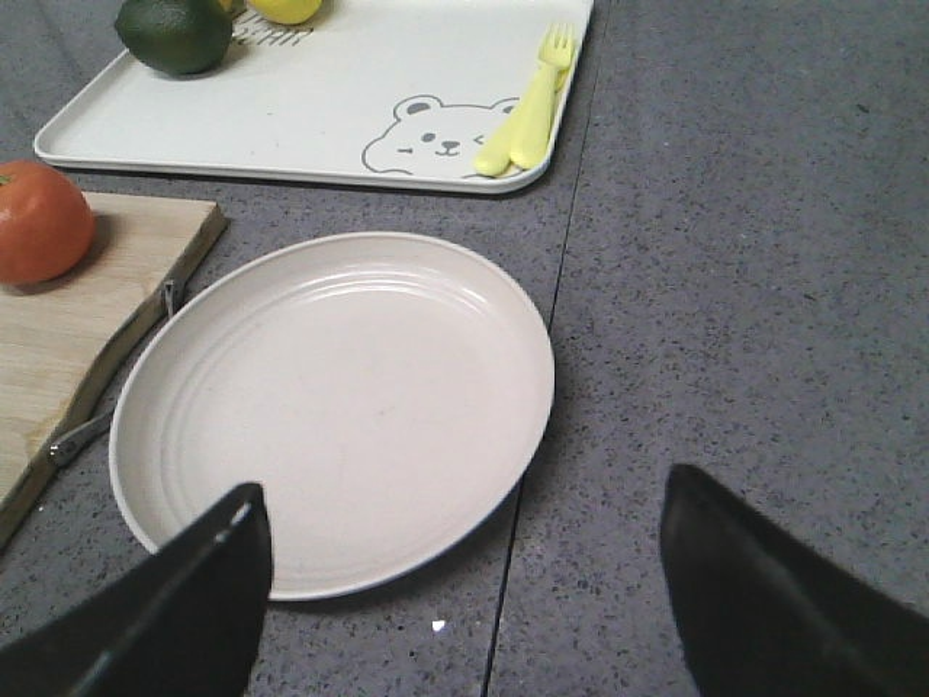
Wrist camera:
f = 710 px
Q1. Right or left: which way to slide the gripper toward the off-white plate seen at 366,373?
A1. Left!

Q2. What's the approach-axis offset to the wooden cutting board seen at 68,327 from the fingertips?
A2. 10.2 inches more.

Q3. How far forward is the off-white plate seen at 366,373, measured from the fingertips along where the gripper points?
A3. Estimated 8.8 inches.

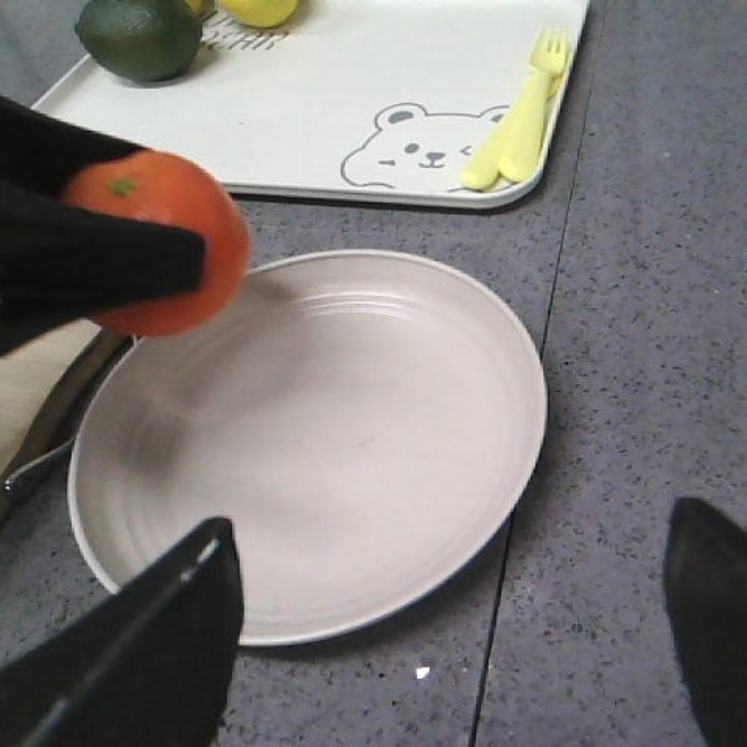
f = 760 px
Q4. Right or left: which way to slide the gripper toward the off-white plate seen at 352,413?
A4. Left!

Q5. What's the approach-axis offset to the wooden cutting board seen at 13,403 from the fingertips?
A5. 9.0 inches more.

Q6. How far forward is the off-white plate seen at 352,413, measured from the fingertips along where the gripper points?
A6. Estimated 8.5 inches.

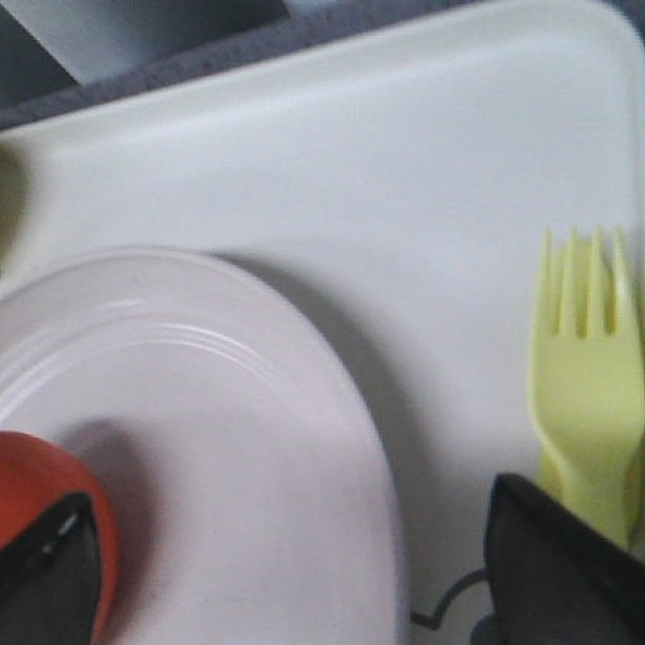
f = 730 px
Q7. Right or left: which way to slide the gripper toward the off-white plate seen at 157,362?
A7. Left!

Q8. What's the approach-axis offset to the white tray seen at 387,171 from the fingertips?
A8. 5.1 inches more.

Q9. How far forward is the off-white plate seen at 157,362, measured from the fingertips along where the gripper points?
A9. Estimated 4.8 inches.

